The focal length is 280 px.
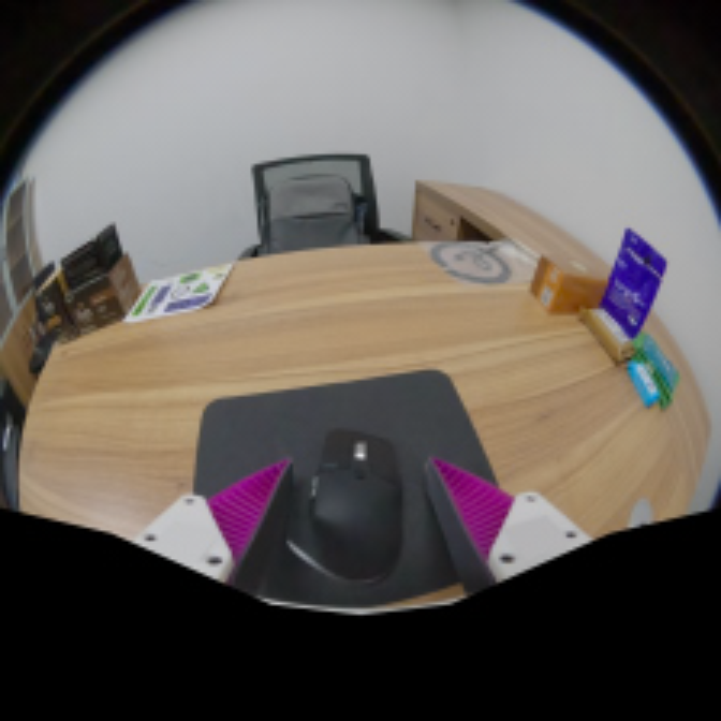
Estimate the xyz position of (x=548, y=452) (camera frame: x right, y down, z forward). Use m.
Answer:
(0.185, 0.092, 0.221)

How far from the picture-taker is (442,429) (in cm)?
24.1

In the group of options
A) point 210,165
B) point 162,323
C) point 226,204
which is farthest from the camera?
point 226,204

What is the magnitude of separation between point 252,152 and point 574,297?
1.528 metres

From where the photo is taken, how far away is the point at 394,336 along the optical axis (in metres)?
0.332

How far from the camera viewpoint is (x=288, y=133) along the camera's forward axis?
105.7 centimetres

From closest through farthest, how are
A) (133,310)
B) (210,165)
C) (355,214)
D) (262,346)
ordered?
(262,346), (133,310), (355,214), (210,165)

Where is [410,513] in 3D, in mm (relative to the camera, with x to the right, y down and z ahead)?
(37, 117, 189)

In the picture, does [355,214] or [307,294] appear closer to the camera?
[307,294]

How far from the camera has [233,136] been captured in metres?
0.984

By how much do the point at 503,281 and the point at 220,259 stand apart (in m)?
1.578

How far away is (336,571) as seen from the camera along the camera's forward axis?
0.481 feet

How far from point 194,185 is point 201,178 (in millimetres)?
53

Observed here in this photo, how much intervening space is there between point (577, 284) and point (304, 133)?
143.0 cm

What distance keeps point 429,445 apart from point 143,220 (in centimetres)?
186.4

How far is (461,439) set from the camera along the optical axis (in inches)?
9.18

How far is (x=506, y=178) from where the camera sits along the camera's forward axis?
1.068m

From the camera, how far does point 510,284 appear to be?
436mm

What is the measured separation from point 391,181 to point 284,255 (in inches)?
48.13

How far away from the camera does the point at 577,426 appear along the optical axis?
238mm

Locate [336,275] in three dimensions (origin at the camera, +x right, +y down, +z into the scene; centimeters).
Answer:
(-3.9, -13.3, 43.2)

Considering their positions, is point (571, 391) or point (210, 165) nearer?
point (571, 391)

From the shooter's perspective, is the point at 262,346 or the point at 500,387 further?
the point at 262,346
